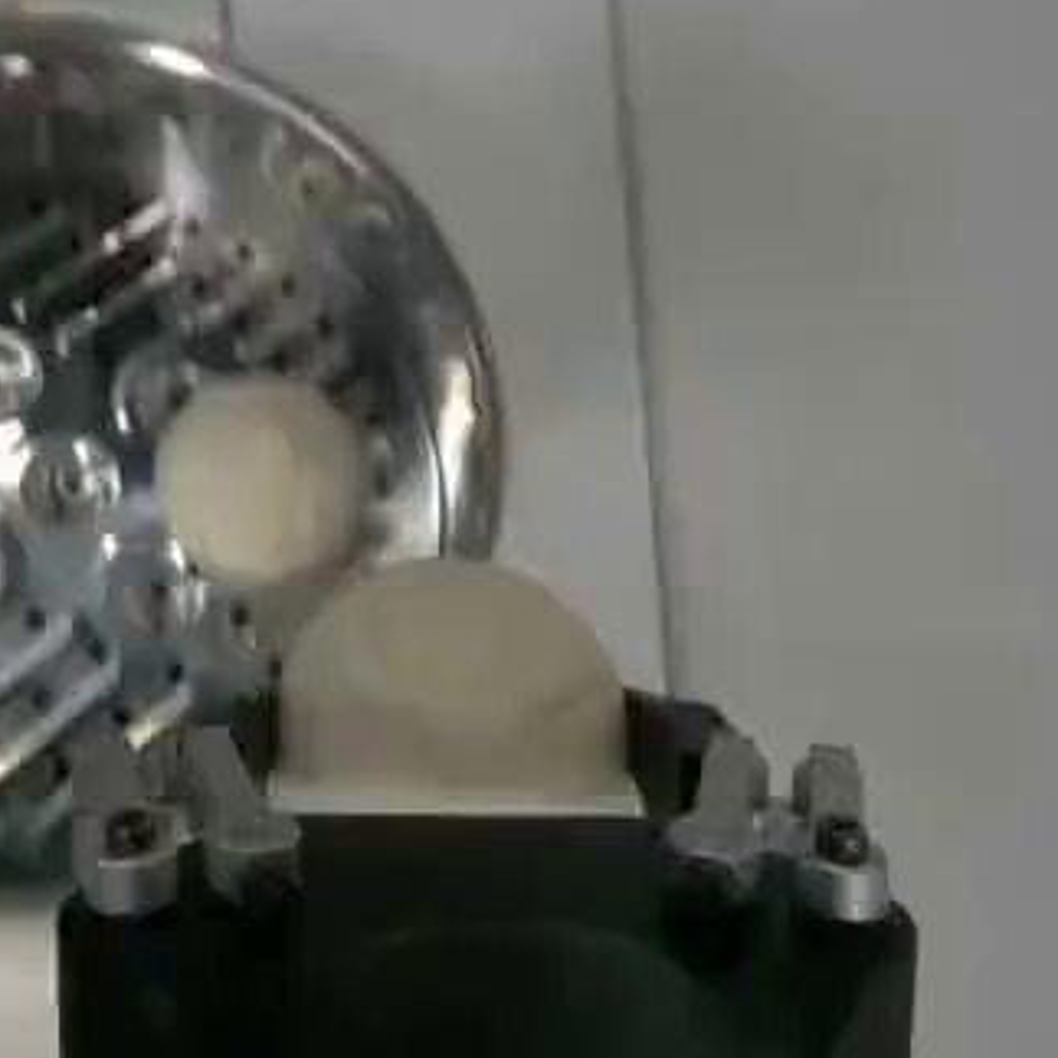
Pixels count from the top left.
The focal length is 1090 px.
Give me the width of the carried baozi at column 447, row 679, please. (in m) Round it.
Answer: 0.06
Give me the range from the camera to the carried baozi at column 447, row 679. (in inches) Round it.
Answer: 8
